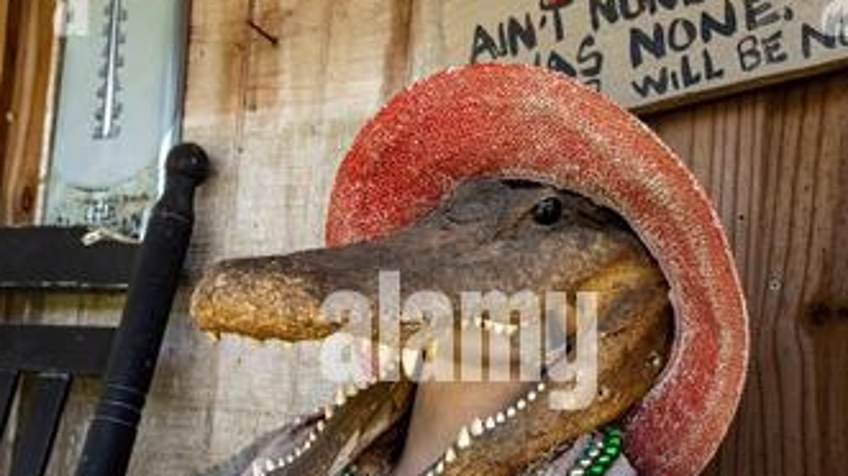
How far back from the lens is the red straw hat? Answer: 1.072 metres
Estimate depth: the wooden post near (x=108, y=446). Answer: 1.412 metres
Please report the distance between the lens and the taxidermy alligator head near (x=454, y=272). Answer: 1.011 metres
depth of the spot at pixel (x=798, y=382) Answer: 1.235 metres
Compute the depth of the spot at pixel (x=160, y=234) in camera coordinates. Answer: 1.478 metres
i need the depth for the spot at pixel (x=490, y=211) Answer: 1.082 metres
